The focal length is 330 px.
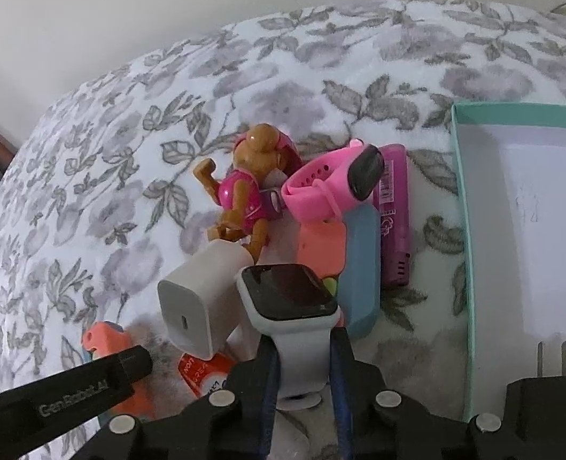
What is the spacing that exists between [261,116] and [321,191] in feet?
0.435

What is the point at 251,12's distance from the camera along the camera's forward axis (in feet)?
1.227

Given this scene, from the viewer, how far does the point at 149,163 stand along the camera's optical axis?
27.5 centimetres

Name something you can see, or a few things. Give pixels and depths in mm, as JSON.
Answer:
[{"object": "grey smartwatch", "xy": [292, 301], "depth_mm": 119}, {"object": "white charger", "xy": [201, 301], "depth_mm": 126}, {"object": "black plug", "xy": [554, 386], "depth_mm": 77}, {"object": "small red-labelled container", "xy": [207, 373], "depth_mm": 141}]

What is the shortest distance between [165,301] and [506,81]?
0.256 metres

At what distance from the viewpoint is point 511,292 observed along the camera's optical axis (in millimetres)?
122

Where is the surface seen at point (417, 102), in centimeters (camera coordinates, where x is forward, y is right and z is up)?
(19.2, 8.7, 8.5)

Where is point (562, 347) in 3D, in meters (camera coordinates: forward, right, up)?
(0.100, 0.124, -0.051)

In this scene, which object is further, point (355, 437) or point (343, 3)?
point (343, 3)

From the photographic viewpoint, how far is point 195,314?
5.13 inches

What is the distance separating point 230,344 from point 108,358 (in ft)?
0.224

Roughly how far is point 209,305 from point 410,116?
0.163 m

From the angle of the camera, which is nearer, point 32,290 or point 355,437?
point 355,437

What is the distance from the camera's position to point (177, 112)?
302mm

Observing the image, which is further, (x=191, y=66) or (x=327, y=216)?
(x=191, y=66)

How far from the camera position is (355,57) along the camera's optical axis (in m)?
0.243

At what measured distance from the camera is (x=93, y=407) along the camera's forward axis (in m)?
0.092

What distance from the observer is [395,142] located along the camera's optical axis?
188mm
